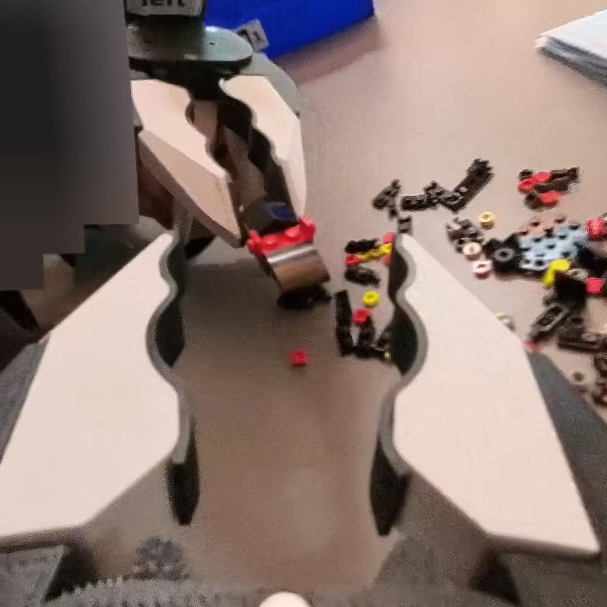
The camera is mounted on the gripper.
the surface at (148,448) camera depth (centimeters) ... 7.2
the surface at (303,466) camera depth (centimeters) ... 23.2
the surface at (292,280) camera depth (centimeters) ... 15.7
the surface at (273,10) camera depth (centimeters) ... 47.7
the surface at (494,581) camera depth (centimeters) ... 6.6
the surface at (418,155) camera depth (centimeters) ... 33.8
